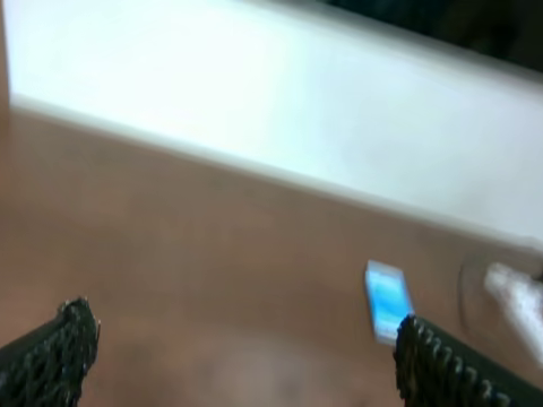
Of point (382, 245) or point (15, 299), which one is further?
point (382, 245)

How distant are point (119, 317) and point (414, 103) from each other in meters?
0.75

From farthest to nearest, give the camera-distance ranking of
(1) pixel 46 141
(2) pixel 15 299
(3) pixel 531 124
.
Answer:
(3) pixel 531 124 → (1) pixel 46 141 → (2) pixel 15 299

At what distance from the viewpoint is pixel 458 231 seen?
3.118 feet

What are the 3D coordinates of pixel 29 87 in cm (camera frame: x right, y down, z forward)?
(-57.5, -27.7, 83.2)

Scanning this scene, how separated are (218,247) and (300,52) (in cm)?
45.5

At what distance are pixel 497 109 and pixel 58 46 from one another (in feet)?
3.26

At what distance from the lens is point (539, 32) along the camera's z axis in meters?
0.85

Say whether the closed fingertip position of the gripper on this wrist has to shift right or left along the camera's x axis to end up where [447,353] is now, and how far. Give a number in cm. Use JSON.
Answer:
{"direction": "right", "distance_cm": 4.3}

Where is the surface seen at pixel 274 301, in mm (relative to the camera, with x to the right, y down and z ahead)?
(4, 152, 573)

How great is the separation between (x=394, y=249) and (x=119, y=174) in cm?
59.0

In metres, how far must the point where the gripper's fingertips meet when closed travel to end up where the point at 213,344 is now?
0.42

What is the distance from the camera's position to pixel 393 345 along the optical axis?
0.57 metres

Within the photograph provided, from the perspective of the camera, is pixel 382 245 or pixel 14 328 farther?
pixel 382 245

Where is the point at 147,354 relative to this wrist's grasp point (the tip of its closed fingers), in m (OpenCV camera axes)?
(-0.144, 0.151, 0.344)

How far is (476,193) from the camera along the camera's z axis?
970 millimetres

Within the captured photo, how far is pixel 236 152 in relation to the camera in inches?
36.10

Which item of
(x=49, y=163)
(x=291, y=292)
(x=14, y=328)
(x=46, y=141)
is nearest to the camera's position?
(x=14, y=328)

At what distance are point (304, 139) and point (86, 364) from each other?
83.6cm

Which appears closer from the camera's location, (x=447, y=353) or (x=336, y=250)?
(x=447, y=353)

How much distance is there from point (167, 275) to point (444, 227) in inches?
27.74

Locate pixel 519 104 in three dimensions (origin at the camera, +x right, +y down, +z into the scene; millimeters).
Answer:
(552, -221, 851)

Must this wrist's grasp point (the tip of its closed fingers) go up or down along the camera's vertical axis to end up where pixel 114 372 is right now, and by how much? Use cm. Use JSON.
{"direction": "down", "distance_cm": 16.0}

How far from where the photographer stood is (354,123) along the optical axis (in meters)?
0.88

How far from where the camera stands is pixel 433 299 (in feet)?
2.28

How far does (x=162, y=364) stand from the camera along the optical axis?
1.423 ft

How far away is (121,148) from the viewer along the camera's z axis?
0.81 meters
